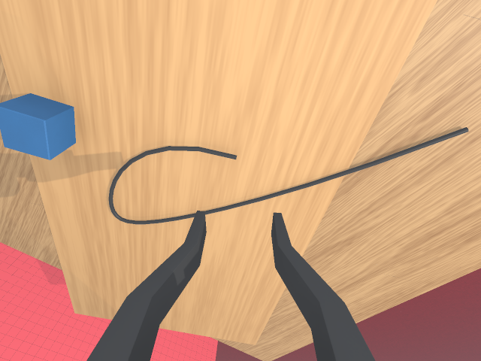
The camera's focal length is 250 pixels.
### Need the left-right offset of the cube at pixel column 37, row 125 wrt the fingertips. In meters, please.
Left by 0.160 meters.

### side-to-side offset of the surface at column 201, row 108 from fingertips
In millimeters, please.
Left by 35 millimeters.

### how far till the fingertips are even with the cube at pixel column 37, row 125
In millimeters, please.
78 millimeters.

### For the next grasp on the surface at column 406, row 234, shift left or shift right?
Right.

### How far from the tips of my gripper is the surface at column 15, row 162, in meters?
0.270 meters.

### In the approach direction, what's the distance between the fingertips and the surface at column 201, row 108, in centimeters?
11.0 centimeters.

